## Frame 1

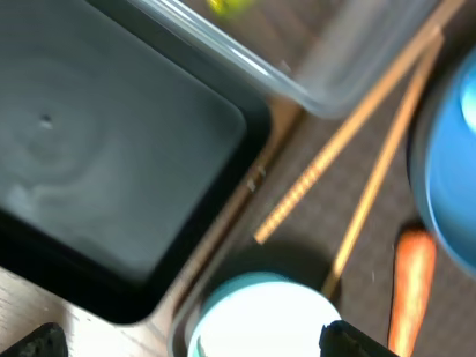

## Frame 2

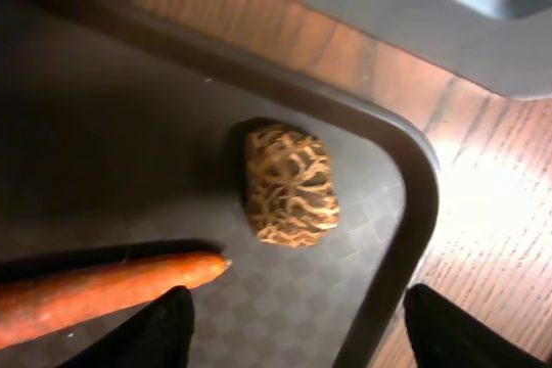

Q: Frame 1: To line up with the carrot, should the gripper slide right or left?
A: Right.
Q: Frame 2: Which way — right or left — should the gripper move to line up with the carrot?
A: Left.
